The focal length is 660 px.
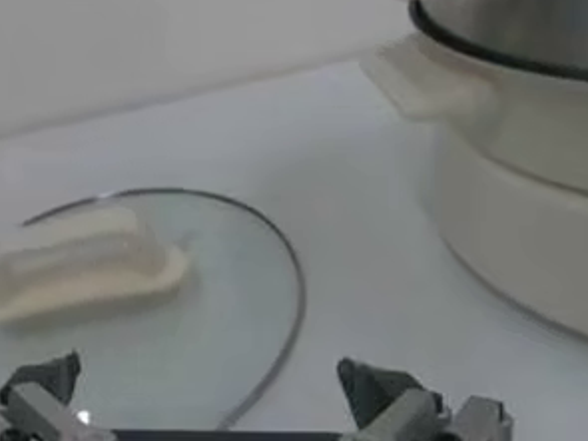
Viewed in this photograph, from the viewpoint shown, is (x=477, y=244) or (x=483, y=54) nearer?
(x=483, y=54)

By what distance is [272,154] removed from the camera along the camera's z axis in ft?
1.86

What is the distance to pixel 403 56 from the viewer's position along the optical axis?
35.8cm

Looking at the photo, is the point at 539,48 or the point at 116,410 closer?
the point at 539,48

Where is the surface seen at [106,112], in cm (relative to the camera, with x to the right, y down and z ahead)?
(-20.4, -11.7, 69.2)

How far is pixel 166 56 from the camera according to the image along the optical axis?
2.200 feet

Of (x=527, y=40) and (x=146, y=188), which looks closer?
(x=527, y=40)

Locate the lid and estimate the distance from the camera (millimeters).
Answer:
[92,302], 424 millimeters

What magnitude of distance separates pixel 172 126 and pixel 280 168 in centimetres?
15.7

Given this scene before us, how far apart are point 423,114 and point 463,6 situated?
0.164ft

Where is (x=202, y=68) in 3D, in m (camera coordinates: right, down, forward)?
(-0.098, -0.159, 0.684)

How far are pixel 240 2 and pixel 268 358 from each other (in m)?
0.41

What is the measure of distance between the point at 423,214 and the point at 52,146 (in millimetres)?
389

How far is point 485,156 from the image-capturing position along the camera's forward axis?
13.43 inches

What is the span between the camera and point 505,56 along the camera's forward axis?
0.30 meters

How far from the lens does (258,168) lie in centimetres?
55.0

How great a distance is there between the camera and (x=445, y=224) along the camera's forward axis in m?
0.41

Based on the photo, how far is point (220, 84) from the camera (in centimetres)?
69.7
